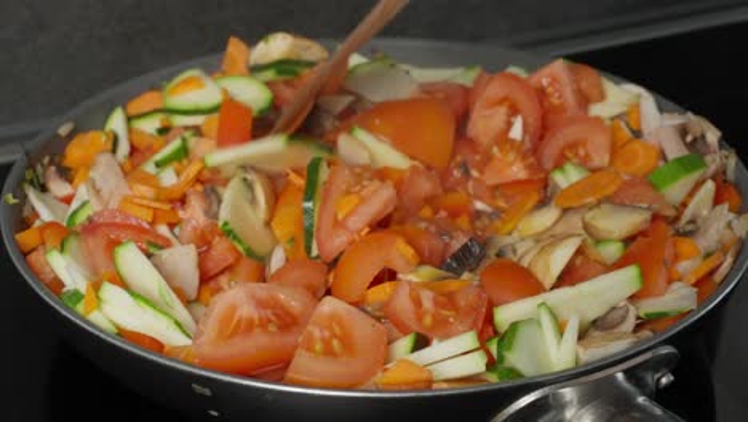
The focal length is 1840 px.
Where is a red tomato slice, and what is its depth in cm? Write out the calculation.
Position in the image: (251, 328)
Edge pixels: (195, 354), (314, 299)
Size in the image = √((314 - 195)² + (354 - 299)²) = 131 px
True size ≈ 4.9 cm
Distance from the camera = focal length · true size / size in the image = 1840 · 4.9 / 131 = 68.8 cm
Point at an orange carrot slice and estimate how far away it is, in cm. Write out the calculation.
Position in the image: (590, 189)
Edge pixels: (555, 202), (622, 178)
Size in the image = √((622 - 555)² + (202 - 178)²) = 71 px
True size ≈ 3.0 cm
Distance from the camera = focal length · true size / size in the image = 1840 · 3.0 / 71 = 77.7 cm
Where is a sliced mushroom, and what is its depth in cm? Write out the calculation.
Position in the image: (616, 221)
Edge pixels: (584, 224), (651, 218)
Size in the image = √((651 - 584)² + (224 - 218)²) = 67 px
True size ≈ 2.7 cm
Distance from the camera = focal length · true size / size in the image = 1840 · 2.7 / 67 = 74.1 cm
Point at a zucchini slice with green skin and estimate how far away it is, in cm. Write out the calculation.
Position in the image: (574, 299)
Edge pixels: (494, 320), (641, 282)
Size in the image = √((641 - 494)² + (320 - 282)²) = 152 px
True size ≈ 5.9 cm
Distance from the camera = focal length · true size / size in the image = 1840 · 5.9 / 152 = 71.4 cm
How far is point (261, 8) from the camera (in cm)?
94.5
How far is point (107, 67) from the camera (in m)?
0.92
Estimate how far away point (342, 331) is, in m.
0.69
